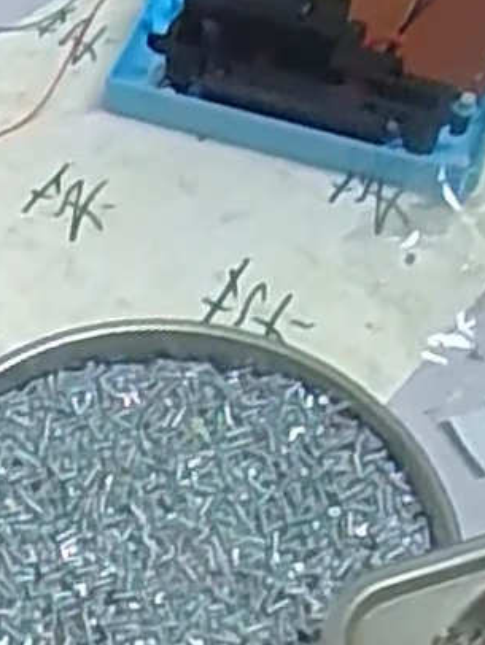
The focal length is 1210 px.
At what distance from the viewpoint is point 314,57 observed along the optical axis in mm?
418

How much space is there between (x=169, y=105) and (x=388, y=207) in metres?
0.083

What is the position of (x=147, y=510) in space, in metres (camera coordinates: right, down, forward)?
(-0.025, 0.049, 0.316)

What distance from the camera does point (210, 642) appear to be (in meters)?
0.288

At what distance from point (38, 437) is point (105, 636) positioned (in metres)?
0.060

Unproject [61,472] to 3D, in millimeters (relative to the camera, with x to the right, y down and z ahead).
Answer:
(-48, 40, 318)

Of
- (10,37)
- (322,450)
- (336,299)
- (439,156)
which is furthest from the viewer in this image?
(10,37)

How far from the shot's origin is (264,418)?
331 mm

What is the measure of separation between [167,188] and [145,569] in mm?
150

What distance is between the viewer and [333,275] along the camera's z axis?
385 mm

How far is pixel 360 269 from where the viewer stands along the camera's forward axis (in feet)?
1.274

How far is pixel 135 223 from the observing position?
0.396m

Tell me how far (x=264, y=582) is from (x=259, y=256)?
0.120 metres

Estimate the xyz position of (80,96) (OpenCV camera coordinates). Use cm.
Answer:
(-6.0, -8.4, 44.5)

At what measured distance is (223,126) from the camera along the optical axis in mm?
424

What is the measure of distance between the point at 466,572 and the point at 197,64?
8.55 inches

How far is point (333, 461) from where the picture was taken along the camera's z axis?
0.322 meters

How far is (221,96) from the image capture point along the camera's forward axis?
1.363ft

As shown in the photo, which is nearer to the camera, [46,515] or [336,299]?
[46,515]

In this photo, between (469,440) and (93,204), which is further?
(93,204)

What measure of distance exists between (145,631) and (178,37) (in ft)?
0.717

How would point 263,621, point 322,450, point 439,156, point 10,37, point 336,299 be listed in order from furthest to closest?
point 10,37, point 439,156, point 336,299, point 322,450, point 263,621

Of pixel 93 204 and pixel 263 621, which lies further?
pixel 93 204
